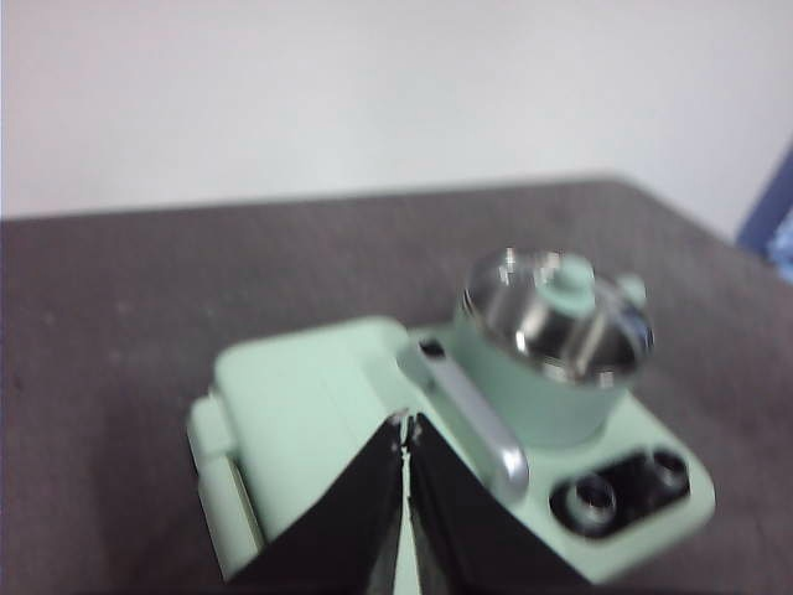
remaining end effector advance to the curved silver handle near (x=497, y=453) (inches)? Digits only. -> 7.7
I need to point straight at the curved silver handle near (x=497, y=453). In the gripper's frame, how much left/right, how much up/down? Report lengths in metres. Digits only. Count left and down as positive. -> -0.057, 0.147
